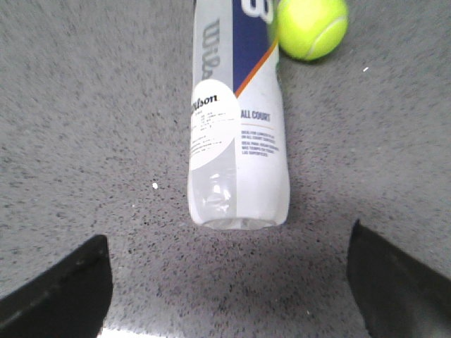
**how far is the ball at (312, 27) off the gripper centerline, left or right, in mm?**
About 71 mm right, I think.

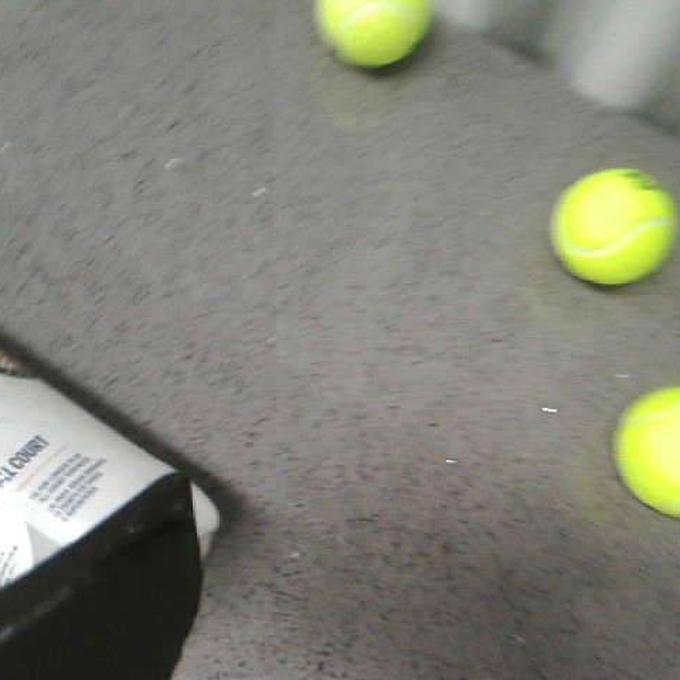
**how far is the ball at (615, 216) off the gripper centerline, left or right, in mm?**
About 98 mm right, I think.

